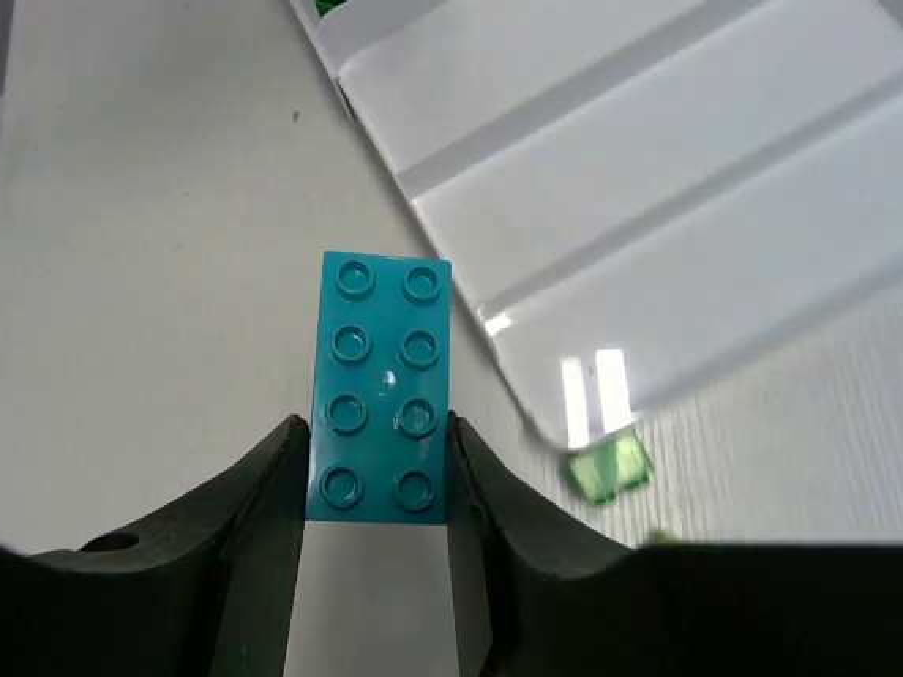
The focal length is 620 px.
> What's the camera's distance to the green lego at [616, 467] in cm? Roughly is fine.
Approx. 26 centimetres
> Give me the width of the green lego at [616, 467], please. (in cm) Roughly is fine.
Approx. 2 centimetres
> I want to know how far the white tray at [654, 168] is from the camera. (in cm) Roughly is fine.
Approx. 32 centimetres
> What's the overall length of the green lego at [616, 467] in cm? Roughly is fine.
Approx. 3 centimetres
